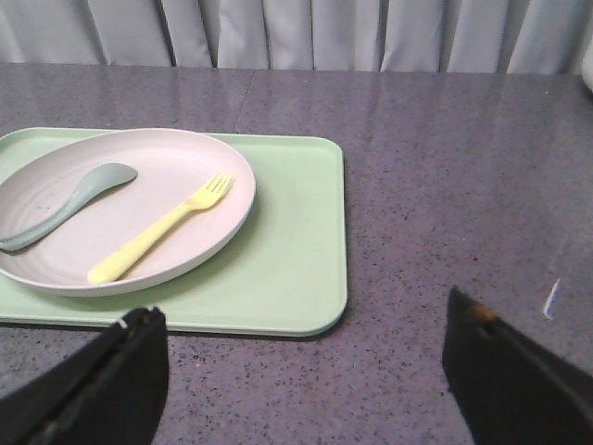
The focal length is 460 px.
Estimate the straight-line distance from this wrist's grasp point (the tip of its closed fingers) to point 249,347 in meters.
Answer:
0.205

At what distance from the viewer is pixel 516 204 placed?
0.435m

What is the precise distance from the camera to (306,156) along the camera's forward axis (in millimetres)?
501

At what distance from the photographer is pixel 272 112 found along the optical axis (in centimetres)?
59.5

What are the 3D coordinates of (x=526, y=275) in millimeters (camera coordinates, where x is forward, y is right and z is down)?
(362, 184, 50)

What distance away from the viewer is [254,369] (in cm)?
29.7

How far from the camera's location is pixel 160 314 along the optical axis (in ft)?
0.369

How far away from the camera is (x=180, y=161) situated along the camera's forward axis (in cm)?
47.7

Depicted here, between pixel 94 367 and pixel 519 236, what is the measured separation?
39.1 cm

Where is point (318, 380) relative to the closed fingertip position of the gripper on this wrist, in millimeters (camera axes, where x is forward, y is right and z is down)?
(174, 13, 75)

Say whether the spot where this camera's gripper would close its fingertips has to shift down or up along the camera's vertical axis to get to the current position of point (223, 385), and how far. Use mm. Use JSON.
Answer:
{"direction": "down", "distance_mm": 77}

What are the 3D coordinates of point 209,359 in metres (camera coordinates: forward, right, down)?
(0.303, -0.055, 0.098)

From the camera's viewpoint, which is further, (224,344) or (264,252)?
(264,252)

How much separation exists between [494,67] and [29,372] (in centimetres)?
69.3

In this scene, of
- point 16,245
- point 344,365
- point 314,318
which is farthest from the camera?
point 16,245

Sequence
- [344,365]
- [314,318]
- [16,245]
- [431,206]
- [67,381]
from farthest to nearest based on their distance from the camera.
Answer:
[431,206], [16,245], [314,318], [344,365], [67,381]

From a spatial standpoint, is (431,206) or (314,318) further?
(431,206)

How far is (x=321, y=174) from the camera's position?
1.551ft

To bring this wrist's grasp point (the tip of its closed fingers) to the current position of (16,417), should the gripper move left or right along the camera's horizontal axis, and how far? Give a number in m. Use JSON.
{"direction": "left", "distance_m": 0.045}

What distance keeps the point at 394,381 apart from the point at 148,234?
228mm

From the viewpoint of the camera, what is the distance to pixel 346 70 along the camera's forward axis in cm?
70.9

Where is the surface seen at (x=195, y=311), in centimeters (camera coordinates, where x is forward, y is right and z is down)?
(33.2, -7.1, 7.2)

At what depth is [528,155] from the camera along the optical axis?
0.505 metres

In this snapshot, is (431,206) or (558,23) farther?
(558,23)

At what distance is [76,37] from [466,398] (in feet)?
2.539

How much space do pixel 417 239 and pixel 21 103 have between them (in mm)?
548

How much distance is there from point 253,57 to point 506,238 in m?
0.474
